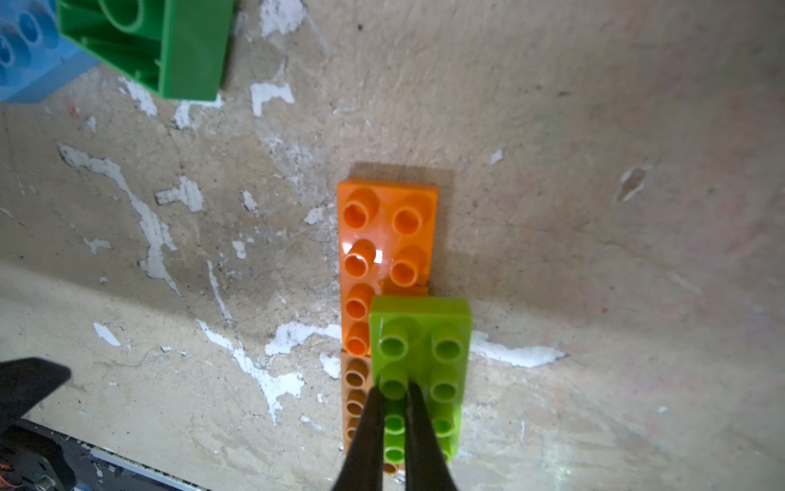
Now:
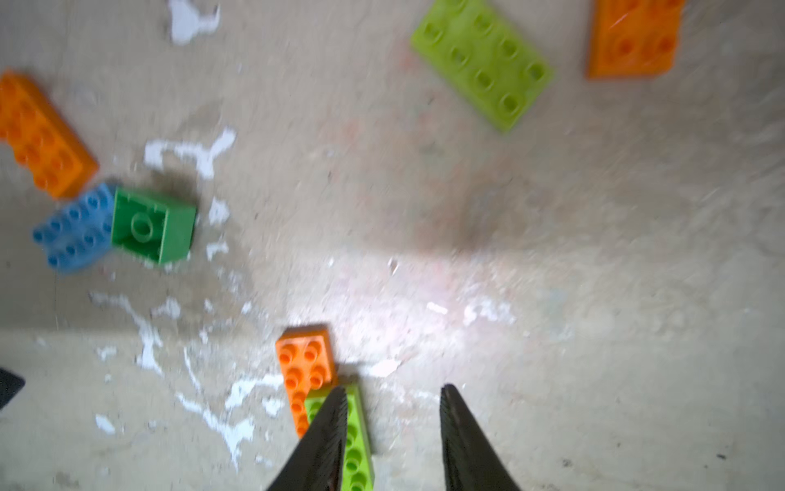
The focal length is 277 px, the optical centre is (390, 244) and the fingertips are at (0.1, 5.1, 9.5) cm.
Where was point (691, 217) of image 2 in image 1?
out of view
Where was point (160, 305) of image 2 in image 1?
[171, 187]
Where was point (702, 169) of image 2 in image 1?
out of view
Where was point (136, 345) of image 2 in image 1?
[138, 243]
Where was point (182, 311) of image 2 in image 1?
[205, 203]
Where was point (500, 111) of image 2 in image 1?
out of view
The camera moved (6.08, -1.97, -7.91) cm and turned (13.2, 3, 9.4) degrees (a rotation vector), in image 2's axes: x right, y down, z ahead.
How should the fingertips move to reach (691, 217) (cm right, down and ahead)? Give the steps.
In image 1: out of view, so can't triangulate
Depth by eye ≈ 14.2 cm
Right of the camera = (x - centre x) × depth / focal length = (691 - 390) × 14.2 / 277 = 15.4 cm
Down from the camera = (y - centre y) × depth / focal length = (217 - 244) × 14.2 / 277 = -1.4 cm
Offset = (right, down, depth) - fingertips = (15.4, -1.4, 14.2) - (0.1, 5.1, 9.5) = (15.3, -6.5, 4.7) cm
Would closing now pinch that exact spot? no
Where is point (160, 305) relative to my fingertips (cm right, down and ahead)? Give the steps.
In image 1: (171, 187)
Lens distortion: small, but non-square pixels can throw off triangulation
Depth by eye ≈ 18.6 cm
Right of the camera ≈ -15.5 cm
Down from the camera ≈ 3.9 cm
Offset = (right, down, depth) - fingertips = (-15.5, 3.9, 18.6) - (0.1, 5.1, 9.5) = (-15.6, -1.2, 9.1) cm
Would closing now pinch that exact spot? no
